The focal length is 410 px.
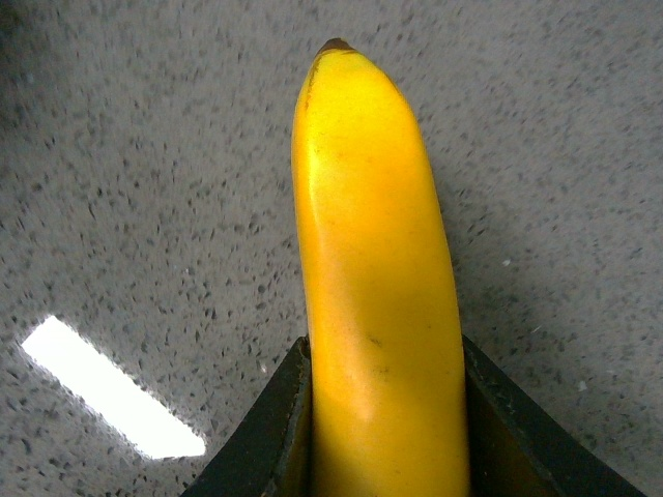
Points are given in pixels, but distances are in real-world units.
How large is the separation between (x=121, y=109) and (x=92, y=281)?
57 mm

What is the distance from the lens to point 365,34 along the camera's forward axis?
0.504ft

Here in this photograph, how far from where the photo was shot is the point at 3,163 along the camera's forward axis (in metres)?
0.126

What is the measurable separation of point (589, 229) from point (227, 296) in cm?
12.8

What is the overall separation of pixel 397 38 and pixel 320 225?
0.110 m

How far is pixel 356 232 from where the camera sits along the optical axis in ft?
0.255

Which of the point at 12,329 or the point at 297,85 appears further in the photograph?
the point at 297,85

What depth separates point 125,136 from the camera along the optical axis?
0.436 feet

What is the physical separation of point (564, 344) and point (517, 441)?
0.087m

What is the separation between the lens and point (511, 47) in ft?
0.529

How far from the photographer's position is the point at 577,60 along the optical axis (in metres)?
0.164

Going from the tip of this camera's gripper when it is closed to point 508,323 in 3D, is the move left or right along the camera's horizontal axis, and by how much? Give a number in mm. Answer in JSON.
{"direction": "right", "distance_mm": 50}

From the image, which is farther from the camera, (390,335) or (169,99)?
(169,99)

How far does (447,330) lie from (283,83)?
0.107 meters

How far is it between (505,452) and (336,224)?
4.8cm

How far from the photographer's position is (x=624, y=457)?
0.129 meters

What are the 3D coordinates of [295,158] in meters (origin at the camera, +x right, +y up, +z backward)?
(-0.008, 0.020, -0.088)

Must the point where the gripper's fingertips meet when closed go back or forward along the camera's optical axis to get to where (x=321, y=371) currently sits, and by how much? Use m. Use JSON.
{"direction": "back", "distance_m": 0.023}

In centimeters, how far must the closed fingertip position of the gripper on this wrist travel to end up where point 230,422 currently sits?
4.8

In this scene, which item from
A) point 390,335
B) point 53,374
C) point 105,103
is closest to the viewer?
point 390,335

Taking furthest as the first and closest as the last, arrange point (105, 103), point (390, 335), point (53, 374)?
1. point (105, 103)
2. point (53, 374)
3. point (390, 335)

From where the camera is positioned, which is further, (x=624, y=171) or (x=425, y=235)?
(x=624, y=171)

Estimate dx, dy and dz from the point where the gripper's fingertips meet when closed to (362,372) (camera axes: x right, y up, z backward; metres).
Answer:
(-0.002, 0.001, 0.027)

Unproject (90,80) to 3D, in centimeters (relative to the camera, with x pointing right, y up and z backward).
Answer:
(-8.0, 5.8, -13.6)

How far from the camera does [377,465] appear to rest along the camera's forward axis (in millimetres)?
70

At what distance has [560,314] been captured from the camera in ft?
0.453

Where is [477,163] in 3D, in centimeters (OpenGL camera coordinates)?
(5.2, 3.2, -14.8)
